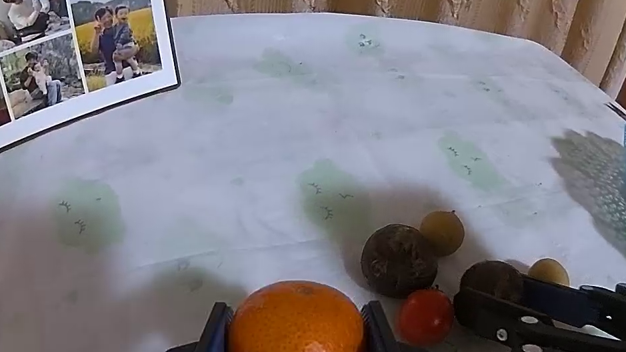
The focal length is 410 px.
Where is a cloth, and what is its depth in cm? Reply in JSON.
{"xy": [303, 133], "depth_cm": 30.0}
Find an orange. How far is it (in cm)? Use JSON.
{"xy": [295, 338], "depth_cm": 9.6}
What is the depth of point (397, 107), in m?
0.344
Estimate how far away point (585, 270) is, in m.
0.225
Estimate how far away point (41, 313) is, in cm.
17.3
